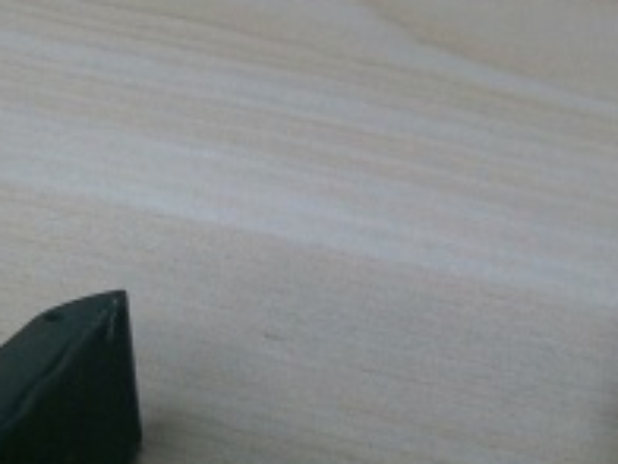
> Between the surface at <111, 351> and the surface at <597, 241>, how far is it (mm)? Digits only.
82
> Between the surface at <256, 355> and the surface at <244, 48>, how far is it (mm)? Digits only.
68
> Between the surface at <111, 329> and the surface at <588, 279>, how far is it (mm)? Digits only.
76
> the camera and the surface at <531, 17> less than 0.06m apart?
nope
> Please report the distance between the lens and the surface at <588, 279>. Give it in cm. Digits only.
11.2
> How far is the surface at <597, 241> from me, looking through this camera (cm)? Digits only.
11.5
